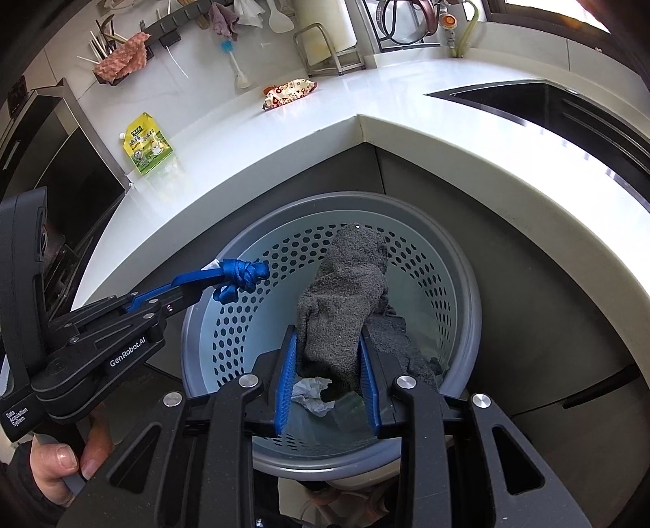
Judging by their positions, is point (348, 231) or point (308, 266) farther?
point (308, 266)

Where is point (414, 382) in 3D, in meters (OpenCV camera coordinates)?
(0.029, 0.035, 0.074)

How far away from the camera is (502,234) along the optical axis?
160mm

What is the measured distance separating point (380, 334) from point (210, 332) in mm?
197

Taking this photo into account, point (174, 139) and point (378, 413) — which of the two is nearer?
point (378, 413)

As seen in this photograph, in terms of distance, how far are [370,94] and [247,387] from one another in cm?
36.8

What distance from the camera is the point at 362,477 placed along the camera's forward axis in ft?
0.998

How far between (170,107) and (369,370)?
0.841 metres

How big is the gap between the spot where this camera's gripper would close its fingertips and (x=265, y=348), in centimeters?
22.8

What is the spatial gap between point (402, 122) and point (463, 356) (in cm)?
19.5

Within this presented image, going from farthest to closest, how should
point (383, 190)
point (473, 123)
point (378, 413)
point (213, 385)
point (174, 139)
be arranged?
1. point (174, 139)
2. point (383, 190)
3. point (213, 385)
4. point (473, 123)
5. point (378, 413)

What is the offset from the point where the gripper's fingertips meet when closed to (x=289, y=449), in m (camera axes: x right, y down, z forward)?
(-0.030, 0.098, 0.030)

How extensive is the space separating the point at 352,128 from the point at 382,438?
27.7cm

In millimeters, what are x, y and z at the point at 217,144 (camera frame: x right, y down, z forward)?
(-188, -228, 356)

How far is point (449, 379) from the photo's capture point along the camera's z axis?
12.5cm

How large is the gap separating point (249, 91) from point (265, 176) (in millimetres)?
602

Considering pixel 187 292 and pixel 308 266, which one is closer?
pixel 187 292

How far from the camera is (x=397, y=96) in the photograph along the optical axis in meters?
0.246

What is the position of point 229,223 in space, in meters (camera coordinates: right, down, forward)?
(-0.109, -0.061, 0.262)

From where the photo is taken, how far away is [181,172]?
1.087 feet

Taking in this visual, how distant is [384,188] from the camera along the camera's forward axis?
1.075ft

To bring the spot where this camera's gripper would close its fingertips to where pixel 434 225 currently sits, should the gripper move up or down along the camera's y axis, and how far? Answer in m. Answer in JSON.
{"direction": "up", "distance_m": 0.080}

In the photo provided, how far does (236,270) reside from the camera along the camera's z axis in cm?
17.0

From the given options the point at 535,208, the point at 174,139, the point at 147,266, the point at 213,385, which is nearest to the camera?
the point at 535,208

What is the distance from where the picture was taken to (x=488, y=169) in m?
0.127

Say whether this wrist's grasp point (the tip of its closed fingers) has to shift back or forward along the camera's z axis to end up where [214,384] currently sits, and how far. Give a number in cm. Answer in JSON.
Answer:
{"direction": "forward", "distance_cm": 7.5}

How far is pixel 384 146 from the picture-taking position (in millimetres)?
229
